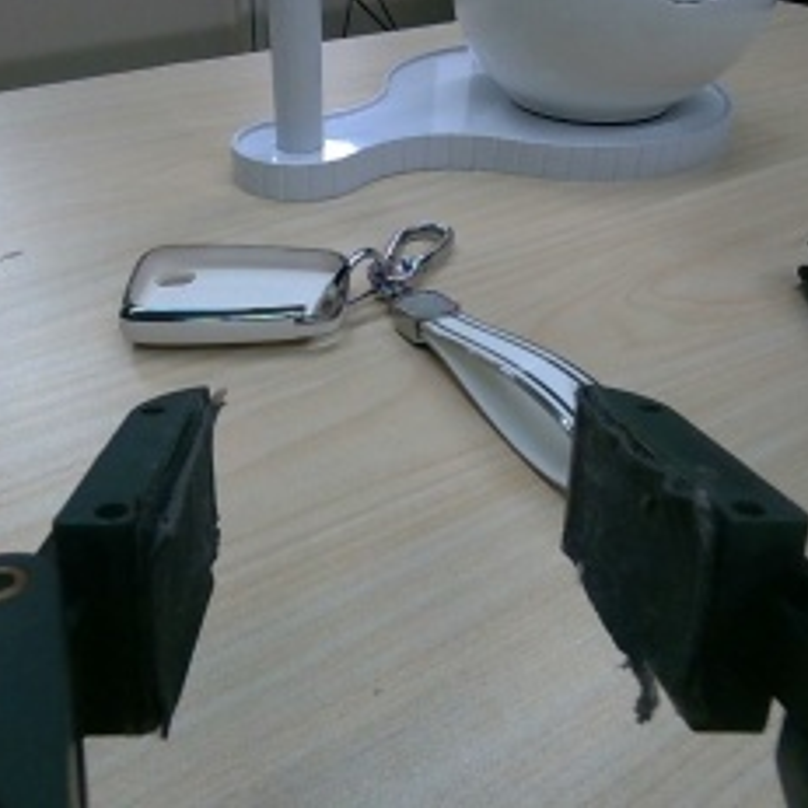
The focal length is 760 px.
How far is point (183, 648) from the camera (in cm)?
8.1
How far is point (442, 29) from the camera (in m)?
0.521
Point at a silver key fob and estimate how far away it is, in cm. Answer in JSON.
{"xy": [211, 292], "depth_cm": 22.7}
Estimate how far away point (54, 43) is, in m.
1.395
